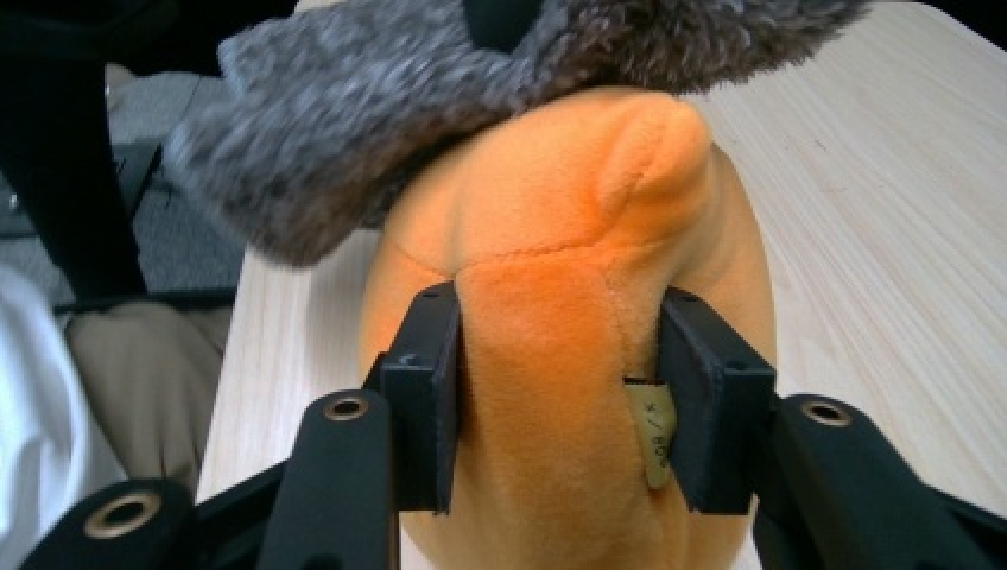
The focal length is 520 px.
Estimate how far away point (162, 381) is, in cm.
27.5
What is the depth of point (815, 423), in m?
0.064
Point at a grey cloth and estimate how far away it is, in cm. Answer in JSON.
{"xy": [476, 81], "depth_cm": 10.9}
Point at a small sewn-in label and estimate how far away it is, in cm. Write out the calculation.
Position in the image: (651, 433)
Edge pixels: (645, 377), (669, 482)
Size in pixels = √((669 − 645)² + (482 − 377)²) = 108 px
Physical size ≈ 1.8 cm
Distance from the camera = focal length × physical size / size in pixels = 520 × 1.8 / 108 = 8.7 cm
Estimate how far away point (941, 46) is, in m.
0.450
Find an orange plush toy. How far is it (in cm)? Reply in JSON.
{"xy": [571, 224], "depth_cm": 9.0}
